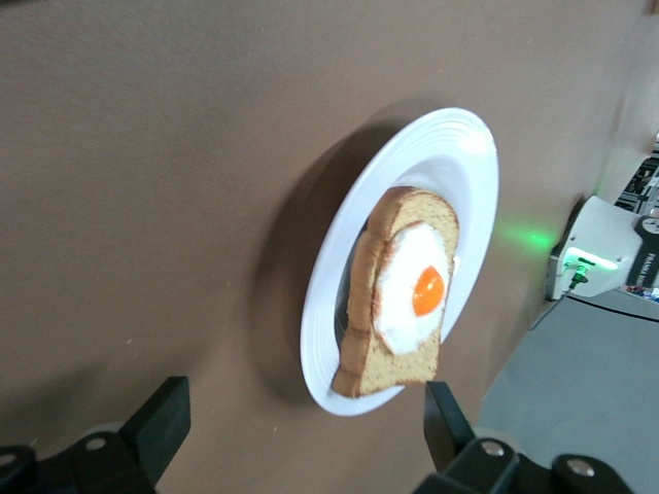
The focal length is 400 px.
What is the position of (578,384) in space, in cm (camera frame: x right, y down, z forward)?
(80.9, 43.9, 130.5)

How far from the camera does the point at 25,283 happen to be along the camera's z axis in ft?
0.45

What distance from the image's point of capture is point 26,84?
120mm

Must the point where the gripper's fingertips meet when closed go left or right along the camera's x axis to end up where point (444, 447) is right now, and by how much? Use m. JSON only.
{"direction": "right", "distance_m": 0.045}

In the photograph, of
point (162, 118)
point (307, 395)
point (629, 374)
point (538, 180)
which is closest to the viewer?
point (162, 118)

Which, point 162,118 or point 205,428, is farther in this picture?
point 205,428

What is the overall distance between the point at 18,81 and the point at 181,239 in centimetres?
7.8

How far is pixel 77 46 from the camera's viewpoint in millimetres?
126

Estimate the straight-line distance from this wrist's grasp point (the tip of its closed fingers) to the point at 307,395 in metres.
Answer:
0.14

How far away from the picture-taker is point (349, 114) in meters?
0.22

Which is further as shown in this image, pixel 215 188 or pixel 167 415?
pixel 215 188

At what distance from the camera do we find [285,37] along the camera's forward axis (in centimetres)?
17.7

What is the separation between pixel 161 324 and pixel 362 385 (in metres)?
0.12

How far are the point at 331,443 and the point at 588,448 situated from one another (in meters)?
1.20

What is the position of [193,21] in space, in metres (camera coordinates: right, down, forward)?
(-0.052, -0.086, 0.147)

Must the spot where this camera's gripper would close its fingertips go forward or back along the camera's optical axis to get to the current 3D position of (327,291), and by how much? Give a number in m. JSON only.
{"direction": "forward", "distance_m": 0.049}

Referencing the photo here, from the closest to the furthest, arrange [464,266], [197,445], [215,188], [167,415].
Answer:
1. [167,415]
2. [215,188]
3. [197,445]
4. [464,266]

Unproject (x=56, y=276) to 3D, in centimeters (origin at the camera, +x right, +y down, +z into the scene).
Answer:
(-10.1, 0.9, 14.4)

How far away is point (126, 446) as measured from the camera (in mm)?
105

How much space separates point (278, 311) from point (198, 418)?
7.4 centimetres

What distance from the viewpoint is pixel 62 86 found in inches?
4.97

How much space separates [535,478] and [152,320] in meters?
0.16

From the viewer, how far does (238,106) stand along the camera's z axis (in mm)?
173

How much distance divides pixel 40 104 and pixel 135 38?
38 millimetres

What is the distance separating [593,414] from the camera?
1235 millimetres

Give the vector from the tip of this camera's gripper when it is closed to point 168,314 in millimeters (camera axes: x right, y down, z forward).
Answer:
(-66, -33, 20)

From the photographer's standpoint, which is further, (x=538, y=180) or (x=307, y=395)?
(x=538, y=180)
